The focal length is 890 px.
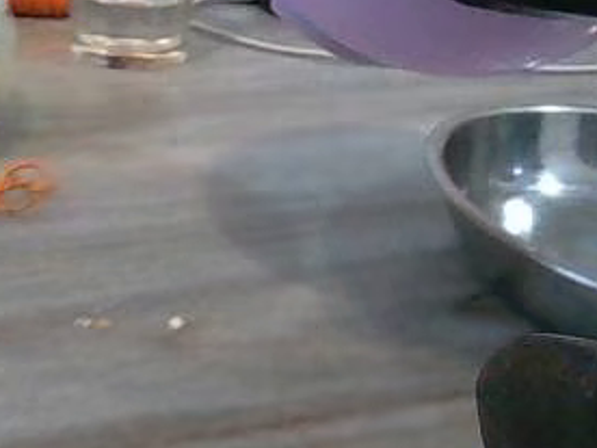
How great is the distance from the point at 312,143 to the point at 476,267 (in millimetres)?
115

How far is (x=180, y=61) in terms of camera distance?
44.0 centimetres

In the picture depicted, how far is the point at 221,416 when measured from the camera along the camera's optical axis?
192 mm

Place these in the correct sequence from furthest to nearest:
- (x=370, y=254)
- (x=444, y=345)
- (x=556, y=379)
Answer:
(x=370, y=254) → (x=444, y=345) → (x=556, y=379)

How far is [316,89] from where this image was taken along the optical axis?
0.425 m

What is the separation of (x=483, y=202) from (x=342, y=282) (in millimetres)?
63

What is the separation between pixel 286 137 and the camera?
359mm

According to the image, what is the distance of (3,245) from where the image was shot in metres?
0.248

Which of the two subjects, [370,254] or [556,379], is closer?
[556,379]

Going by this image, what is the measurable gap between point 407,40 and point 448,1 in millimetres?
13

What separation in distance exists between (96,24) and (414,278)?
0.233 metres

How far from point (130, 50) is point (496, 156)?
202 mm

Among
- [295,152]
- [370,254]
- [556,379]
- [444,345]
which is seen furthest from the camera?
[295,152]

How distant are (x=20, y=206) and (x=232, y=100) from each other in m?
0.144

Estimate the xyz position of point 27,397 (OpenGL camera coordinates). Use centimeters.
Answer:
(-6.1, -3.9, -18.7)

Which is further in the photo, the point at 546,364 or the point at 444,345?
the point at 444,345

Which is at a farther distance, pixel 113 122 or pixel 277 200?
pixel 113 122

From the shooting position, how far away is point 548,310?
23.6 cm

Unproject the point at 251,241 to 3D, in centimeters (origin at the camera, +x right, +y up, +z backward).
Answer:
(-1.5, -0.6, -27.1)

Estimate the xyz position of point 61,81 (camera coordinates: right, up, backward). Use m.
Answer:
(-0.108, 0.065, -0.392)

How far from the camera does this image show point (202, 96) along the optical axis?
15.60 inches

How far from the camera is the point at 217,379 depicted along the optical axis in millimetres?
204

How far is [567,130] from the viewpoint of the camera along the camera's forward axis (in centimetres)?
31.3
